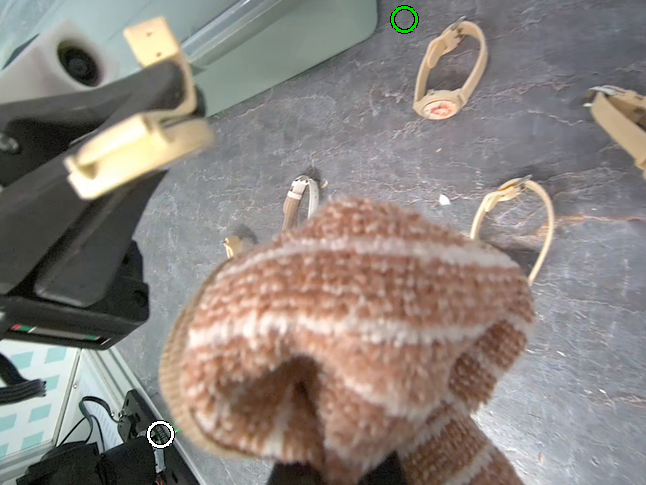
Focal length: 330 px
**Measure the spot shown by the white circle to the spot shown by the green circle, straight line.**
Roughly 0.560 meters in a straight line.

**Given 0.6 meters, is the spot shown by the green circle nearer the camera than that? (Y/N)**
Y.

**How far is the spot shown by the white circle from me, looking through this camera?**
0.478 meters, roughly.

